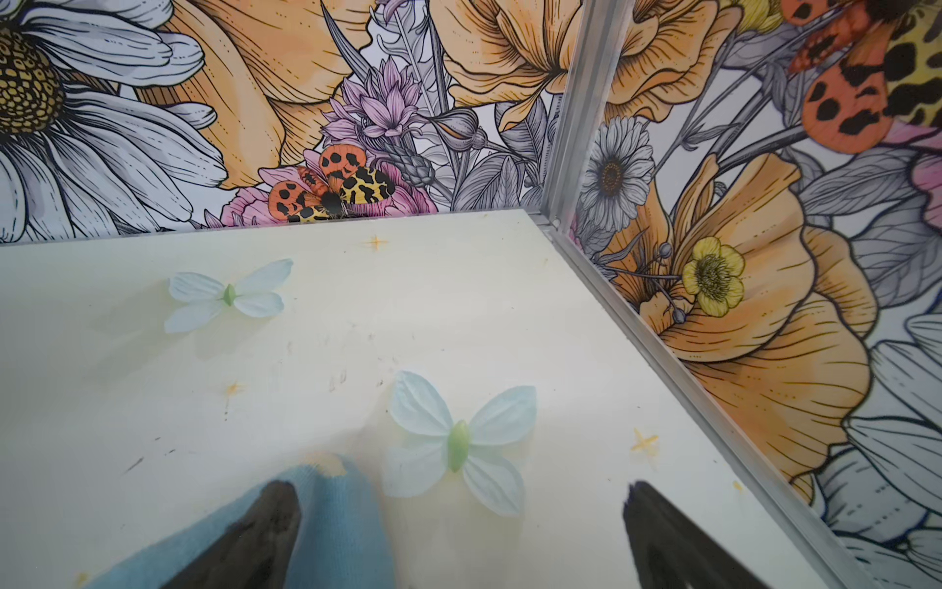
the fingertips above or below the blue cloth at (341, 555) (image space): Above
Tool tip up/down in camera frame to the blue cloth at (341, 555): Down
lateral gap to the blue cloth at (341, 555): Left: 0.062 m
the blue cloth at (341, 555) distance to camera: 0.166 m
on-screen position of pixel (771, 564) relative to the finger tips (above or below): Below
